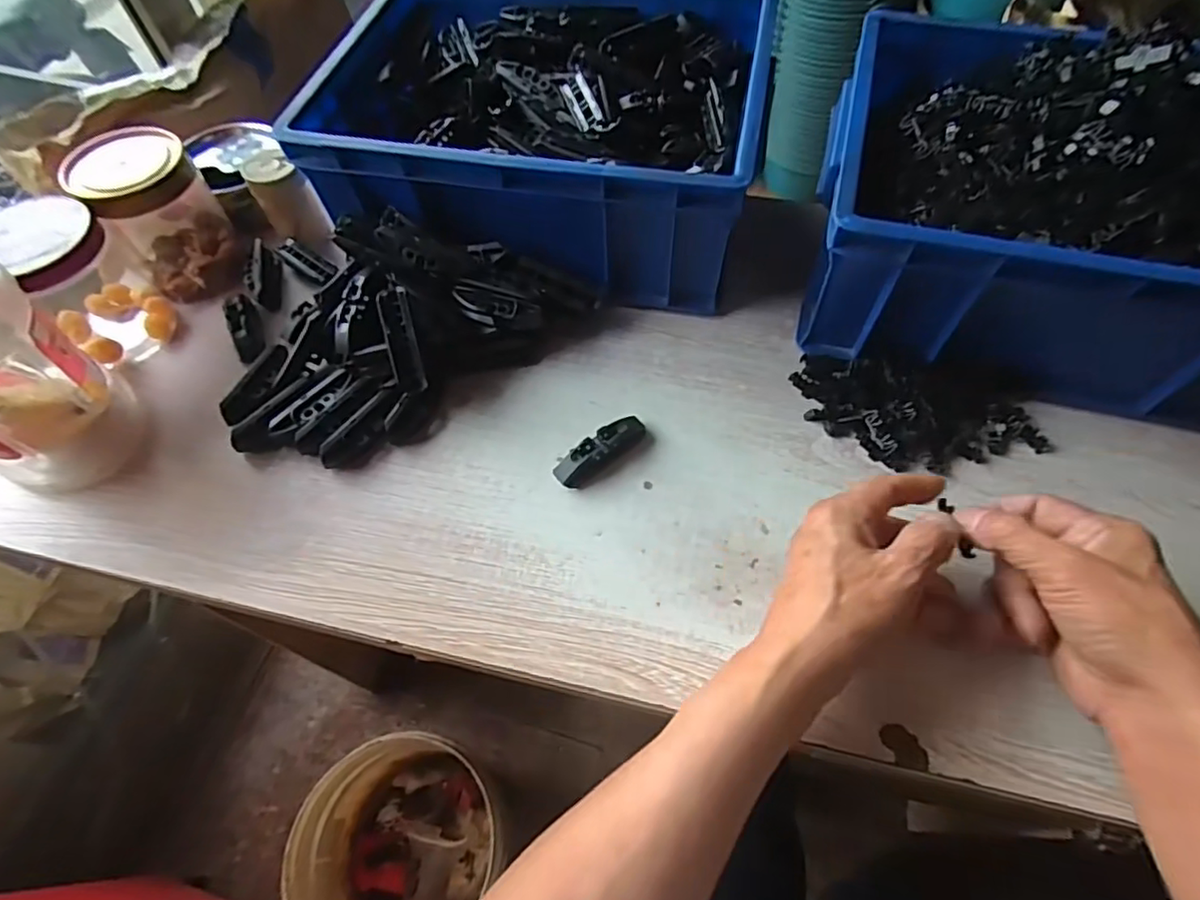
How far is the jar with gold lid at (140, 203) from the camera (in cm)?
50.4
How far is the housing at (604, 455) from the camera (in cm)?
42.4
